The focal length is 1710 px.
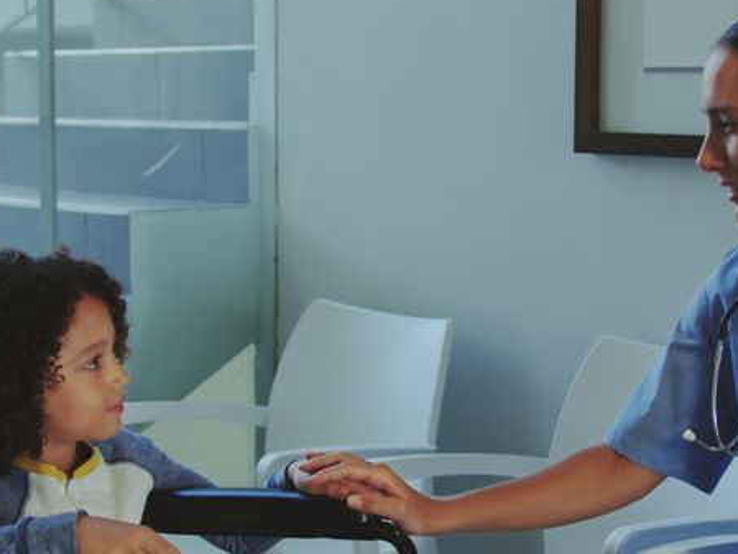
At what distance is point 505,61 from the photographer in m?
2.81

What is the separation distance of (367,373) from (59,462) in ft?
3.63

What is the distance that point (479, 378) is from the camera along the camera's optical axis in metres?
2.89

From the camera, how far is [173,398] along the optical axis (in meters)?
3.17

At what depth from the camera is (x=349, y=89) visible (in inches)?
123

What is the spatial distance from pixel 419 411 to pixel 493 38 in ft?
2.06

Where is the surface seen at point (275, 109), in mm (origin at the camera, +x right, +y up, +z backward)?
(-177, 318, -3283)

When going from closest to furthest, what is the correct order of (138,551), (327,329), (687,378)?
(138,551) < (687,378) < (327,329)

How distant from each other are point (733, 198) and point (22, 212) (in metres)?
1.56

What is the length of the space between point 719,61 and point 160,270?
1656 millimetres

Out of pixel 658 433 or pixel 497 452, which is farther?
pixel 497 452

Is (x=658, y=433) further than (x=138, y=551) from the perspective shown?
Yes

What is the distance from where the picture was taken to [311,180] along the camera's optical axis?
3.22 m

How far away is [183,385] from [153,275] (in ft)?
0.72

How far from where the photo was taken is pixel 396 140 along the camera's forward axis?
303 centimetres

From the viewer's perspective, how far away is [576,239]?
8.83ft

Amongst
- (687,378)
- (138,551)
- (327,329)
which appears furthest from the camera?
(327,329)

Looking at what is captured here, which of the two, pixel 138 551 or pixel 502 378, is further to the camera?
pixel 502 378

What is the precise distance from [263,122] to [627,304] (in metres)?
0.97

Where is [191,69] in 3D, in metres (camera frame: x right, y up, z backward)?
(-0.33, 0.38, -3.19)

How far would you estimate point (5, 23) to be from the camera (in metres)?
2.88

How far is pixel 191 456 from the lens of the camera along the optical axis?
3.15 m

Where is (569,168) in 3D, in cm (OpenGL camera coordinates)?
(32, 17, -269)
